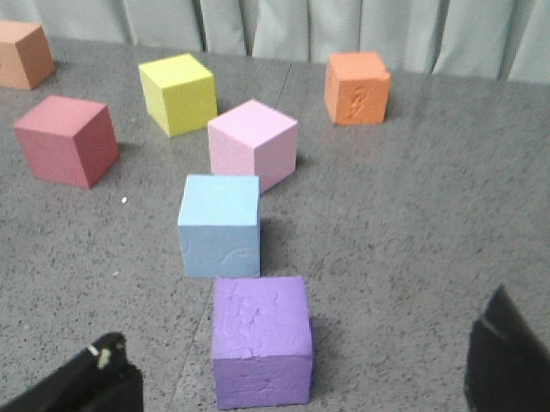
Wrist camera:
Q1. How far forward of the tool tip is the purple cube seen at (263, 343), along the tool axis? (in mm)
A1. 147 mm

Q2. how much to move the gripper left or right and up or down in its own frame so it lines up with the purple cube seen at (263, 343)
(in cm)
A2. 1.9 cm to the left and 9.2 cm down

